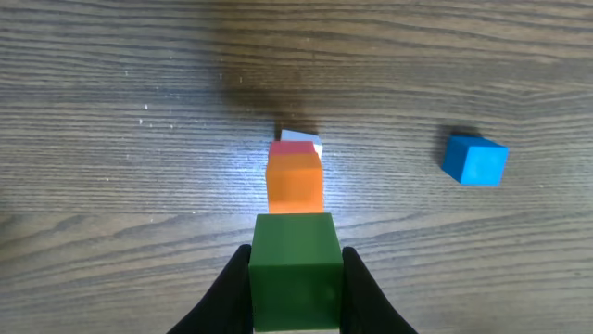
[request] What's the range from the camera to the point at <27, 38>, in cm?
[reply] 18.7 cm.
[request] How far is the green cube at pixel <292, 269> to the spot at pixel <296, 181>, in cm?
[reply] 6.4 cm.
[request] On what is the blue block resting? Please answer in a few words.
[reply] A brown, grained tabletop
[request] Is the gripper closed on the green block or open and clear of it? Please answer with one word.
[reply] Closed
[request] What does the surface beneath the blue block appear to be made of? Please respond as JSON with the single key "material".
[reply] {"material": "wood"}
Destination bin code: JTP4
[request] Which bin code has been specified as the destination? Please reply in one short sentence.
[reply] The destination bin code is JTP4.
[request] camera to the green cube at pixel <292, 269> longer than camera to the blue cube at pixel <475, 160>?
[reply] No.
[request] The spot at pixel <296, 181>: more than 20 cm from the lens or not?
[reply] No.
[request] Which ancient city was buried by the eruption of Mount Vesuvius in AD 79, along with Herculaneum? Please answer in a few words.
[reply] The Roman city of Pompeii
